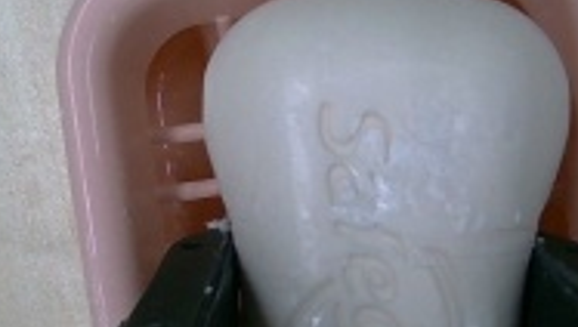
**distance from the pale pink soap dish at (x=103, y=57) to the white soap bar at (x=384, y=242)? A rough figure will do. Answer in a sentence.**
Between the pale pink soap dish at (x=103, y=57) and the white soap bar at (x=384, y=242), the distance is 2 inches.

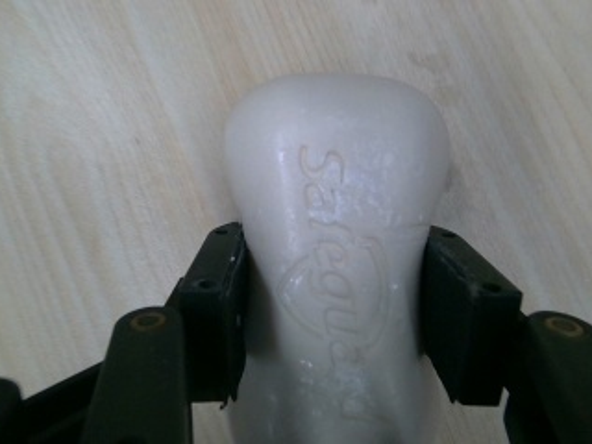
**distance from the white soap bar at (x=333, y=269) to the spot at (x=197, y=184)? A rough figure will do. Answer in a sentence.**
Between the white soap bar at (x=333, y=269) and the spot at (x=197, y=184), the distance is 3 inches.

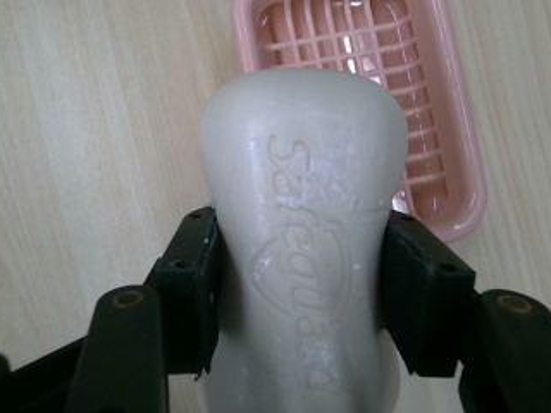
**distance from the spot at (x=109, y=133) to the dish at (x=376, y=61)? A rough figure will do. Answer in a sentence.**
Between the spot at (x=109, y=133) and the dish at (x=376, y=61), the distance is 5 inches.

